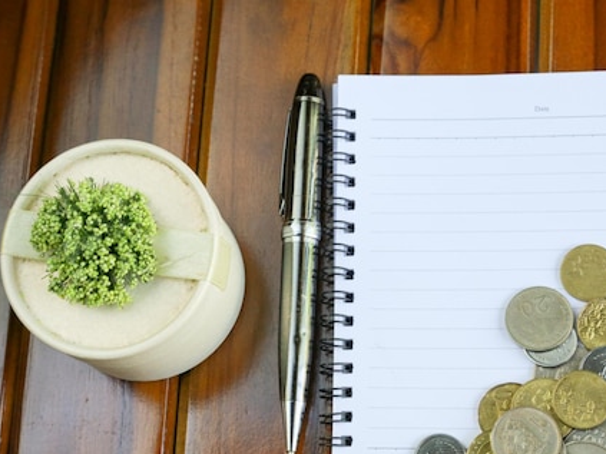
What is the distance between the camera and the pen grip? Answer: 471 mm
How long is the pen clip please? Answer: 38 mm
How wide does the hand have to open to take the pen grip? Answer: 12 mm
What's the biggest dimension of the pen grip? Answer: 60 mm
